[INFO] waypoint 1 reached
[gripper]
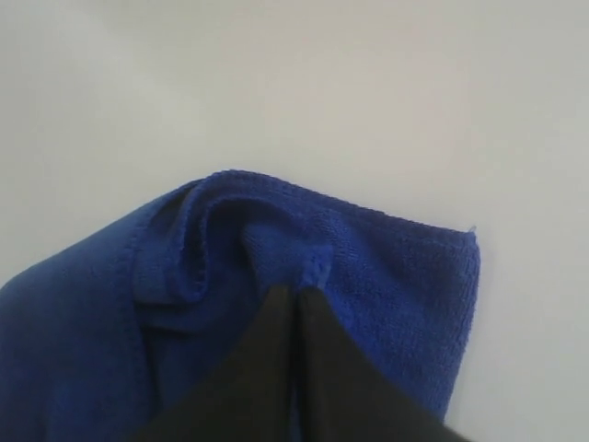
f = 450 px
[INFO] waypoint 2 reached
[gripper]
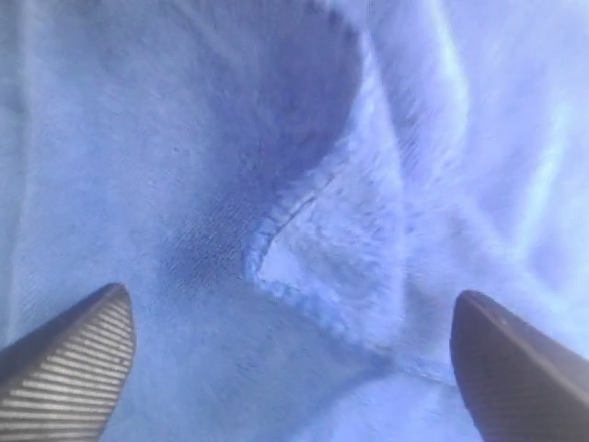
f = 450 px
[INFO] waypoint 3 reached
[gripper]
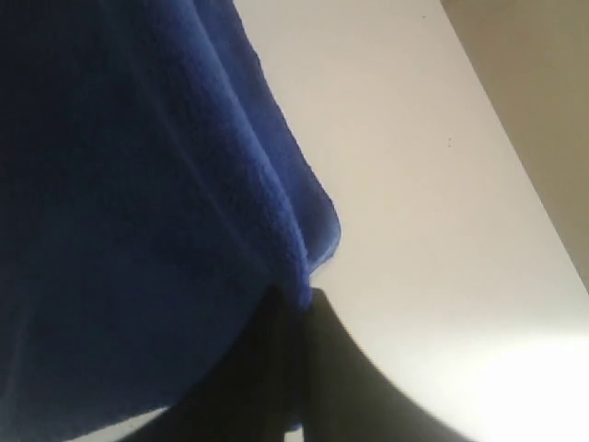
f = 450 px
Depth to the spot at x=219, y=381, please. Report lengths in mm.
About 74 millimeters from the camera.
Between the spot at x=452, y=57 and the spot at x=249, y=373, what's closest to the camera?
The spot at x=249, y=373 sits closer.
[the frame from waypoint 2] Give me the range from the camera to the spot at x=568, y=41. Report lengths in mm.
About 130 millimeters.
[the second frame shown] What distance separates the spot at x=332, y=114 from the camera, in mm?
The depth is 133 millimeters.
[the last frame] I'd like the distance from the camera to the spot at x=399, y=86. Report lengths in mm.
374 millimeters.
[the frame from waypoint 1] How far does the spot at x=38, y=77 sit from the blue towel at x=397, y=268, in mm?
237 millimeters or so.
